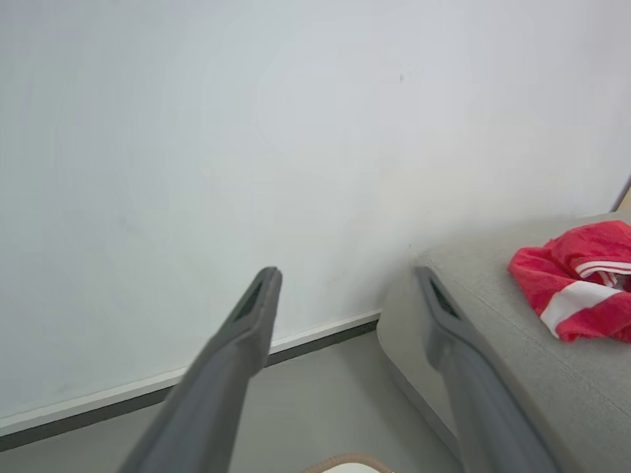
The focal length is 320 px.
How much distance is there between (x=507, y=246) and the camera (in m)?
0.576

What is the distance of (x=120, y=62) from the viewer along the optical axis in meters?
0.353

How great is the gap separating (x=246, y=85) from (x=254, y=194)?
152mm

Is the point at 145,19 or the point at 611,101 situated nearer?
the point at 145,19

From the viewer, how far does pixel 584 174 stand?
102.1cm

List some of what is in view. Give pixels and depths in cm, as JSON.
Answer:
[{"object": "seat", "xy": [574, 400], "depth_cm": 35.4}, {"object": "clothing", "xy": [593, 296], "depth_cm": 36.7}]

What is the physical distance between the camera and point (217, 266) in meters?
0.531

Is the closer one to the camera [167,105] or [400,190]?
[167,105]

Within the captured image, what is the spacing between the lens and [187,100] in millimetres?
400

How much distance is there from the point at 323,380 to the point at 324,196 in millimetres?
404

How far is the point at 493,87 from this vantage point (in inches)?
24.62

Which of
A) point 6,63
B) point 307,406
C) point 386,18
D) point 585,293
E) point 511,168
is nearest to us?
point 6,63

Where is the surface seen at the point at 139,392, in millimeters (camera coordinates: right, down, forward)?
(-308, 274, 560)

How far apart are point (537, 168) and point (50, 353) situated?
1.130 metres

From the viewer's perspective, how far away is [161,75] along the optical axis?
375 millimetres

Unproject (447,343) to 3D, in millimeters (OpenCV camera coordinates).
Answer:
(32, 26, 75)

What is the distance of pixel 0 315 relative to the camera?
16.15 inches

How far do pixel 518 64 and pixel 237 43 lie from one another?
56.6 centimetres
